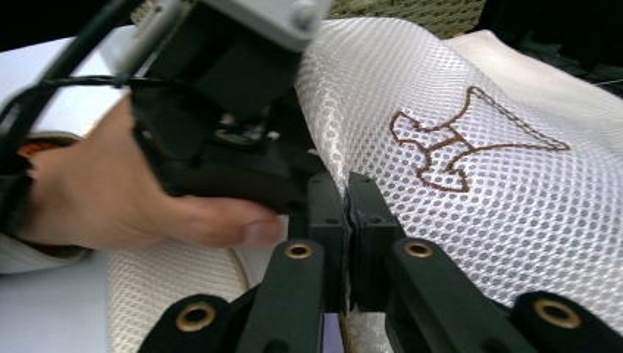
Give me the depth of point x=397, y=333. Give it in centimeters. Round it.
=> 7
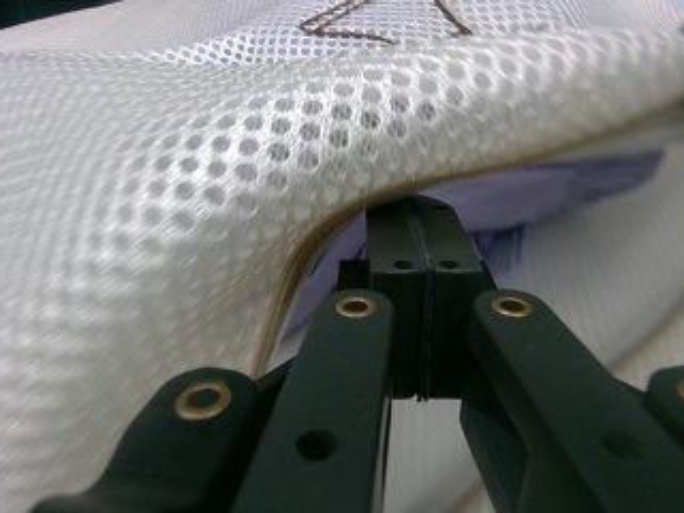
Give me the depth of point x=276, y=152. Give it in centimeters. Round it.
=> 10
